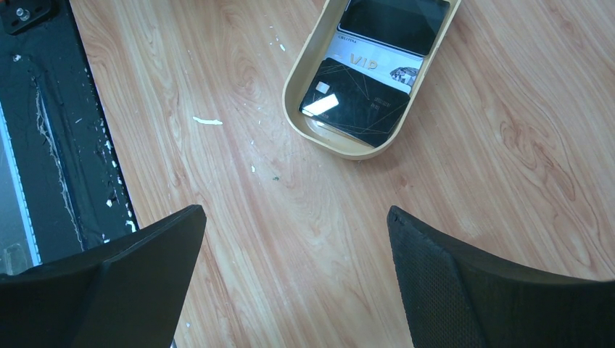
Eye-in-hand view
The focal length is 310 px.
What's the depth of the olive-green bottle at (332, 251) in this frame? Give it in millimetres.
Not in frame
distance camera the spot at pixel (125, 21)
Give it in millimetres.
354 mm
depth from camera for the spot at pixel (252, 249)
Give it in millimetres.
297 mm
